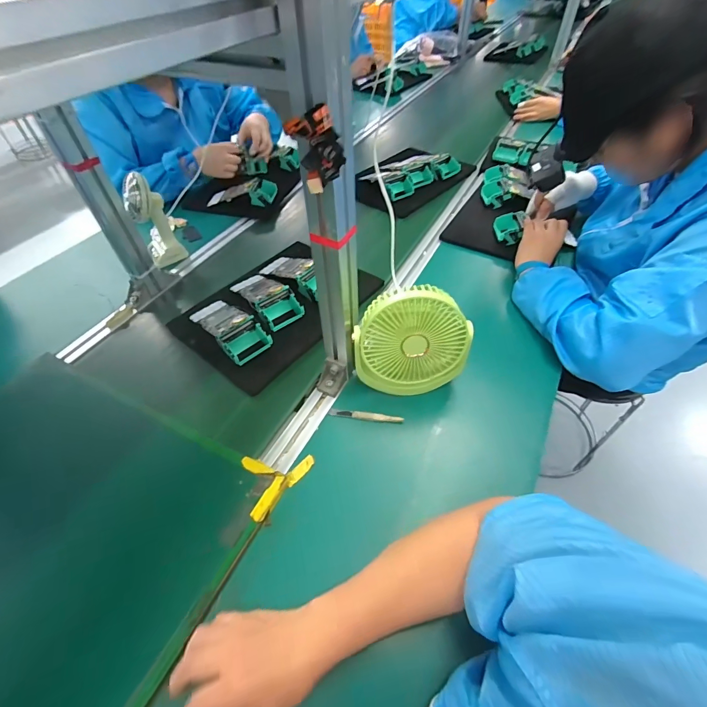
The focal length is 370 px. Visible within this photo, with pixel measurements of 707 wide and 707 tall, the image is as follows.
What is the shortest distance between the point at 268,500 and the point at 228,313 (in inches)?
13.92

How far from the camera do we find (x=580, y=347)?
0.567 meters

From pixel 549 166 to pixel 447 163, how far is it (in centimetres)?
45.6

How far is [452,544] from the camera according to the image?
37.8 cm

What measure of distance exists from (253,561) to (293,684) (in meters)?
0.129

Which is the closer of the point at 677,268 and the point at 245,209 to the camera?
the point at 677,268

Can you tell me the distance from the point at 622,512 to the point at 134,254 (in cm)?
148.8

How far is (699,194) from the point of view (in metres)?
0.550

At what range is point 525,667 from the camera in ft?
0.740

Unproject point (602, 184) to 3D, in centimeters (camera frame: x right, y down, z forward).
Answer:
(55.3, -37.7, 81.8)

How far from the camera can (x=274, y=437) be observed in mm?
540

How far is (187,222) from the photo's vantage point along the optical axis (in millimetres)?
949

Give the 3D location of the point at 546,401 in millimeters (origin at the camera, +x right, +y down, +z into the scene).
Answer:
(293, 73, 557)

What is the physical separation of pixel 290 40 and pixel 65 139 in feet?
1.484

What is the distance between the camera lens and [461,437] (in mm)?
537

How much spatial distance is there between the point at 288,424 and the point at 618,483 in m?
1.109

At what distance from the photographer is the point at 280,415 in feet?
1.856

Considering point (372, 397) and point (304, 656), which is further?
point (372, 397)

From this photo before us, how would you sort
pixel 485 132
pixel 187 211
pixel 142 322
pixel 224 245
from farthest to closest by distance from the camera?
pixel 485 132, pixel 187 211, pixel 224 245, pixel 142 322

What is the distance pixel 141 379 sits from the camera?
0.621 m

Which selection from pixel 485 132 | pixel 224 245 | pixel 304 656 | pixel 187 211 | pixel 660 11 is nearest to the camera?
pixel 304 656

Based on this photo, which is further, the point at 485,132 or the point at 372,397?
the point at 485,132

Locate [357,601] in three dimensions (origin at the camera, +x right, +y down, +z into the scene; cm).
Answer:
(0.4, 25.5, 37.8)
